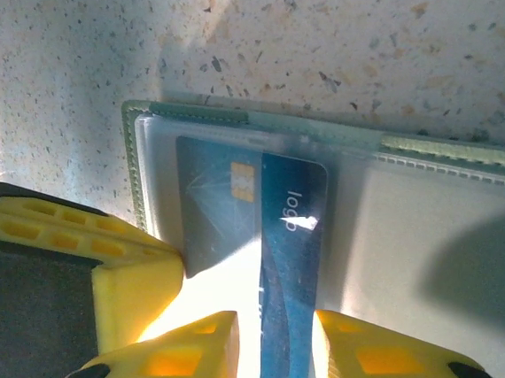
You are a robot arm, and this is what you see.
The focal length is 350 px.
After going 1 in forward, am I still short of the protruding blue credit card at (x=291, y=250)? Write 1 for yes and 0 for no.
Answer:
0
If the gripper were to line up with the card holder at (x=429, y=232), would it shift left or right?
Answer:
Right.
